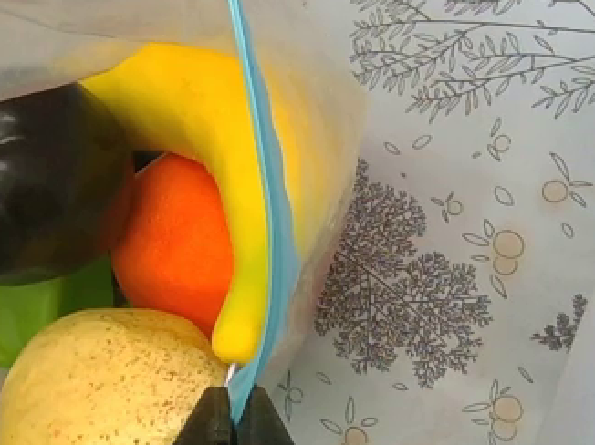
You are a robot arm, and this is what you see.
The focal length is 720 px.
**dist the light blue zipper at pixel <274, 205> to the green fruit at pixel <15, 314> (centimetres)? Format: JSON**
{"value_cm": 10.5}

**Find the depth of the speckled yellow lemon at pixel <99, 416>. Report lengths in centimetres. Format: JSON**
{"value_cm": 16.6}

**Can you tell if the light blue zipper at pixel <274, 205> is closer to the camera than the dark plum at pixel <15, 177>? Format: JSON**
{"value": true}

**I'm trying to figure out if the point at <367, 144> or the yellow banana at pixel <208, 141> is closer to the camera. Which? Format: JSON**
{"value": "yellow banana at pixel <208, 141>"}

**What's the camera's distance to the point at <261, 279> (centimetres)? Format: JSON**
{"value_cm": 16.9}

**Need depth of the point at <386, 11> from the camera. Report lengths in centimetres. Format: JSON**
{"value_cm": 30.3}

